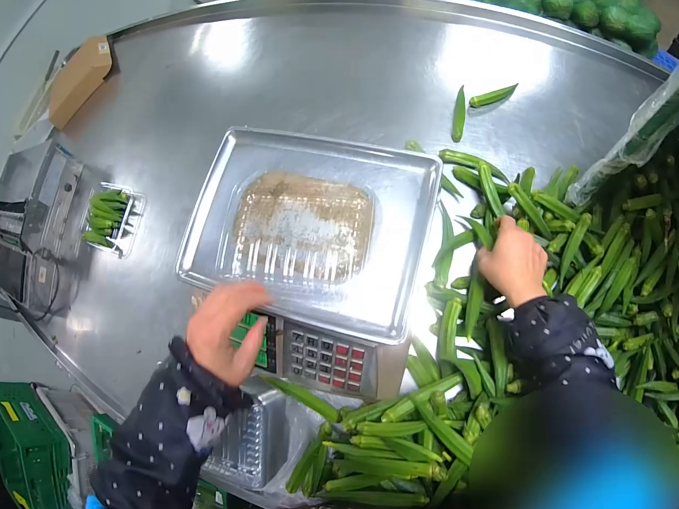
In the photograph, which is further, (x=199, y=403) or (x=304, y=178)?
(x=304, y=178)

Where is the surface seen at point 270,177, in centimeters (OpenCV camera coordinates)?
(-10.1, -10.7, 46.1)

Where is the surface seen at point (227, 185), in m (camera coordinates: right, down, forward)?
(-0.170, -0.098, 0.473)

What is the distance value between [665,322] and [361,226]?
508 mm

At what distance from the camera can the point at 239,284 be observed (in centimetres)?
32.2

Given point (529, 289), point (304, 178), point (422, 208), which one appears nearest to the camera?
point (529, 289)

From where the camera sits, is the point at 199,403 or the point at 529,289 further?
the point at 529,289

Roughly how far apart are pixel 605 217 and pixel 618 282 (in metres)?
0.121

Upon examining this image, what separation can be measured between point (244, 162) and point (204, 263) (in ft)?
0.517

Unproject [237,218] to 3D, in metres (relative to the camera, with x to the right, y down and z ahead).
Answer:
(-0.147, -0.049, 0.460)

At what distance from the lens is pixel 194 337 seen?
280mm

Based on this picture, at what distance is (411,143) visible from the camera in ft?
1.745

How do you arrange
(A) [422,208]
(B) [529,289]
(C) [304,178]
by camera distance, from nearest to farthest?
(B) [529,289] < (A) [422,208] < (C) [304,178]

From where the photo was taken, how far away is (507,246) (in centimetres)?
37.0

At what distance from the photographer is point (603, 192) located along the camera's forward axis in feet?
1.290

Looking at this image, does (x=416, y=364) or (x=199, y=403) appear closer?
(x=199, y=403)

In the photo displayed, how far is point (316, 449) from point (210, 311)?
0.291 metres

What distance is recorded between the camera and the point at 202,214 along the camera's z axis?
46.9 cm

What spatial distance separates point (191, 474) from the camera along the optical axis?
0.246 meters

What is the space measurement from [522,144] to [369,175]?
1.029 feet

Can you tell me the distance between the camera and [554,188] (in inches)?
17.98

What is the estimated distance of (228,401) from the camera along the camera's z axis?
283 millimetres

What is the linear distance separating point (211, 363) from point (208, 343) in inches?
0.70
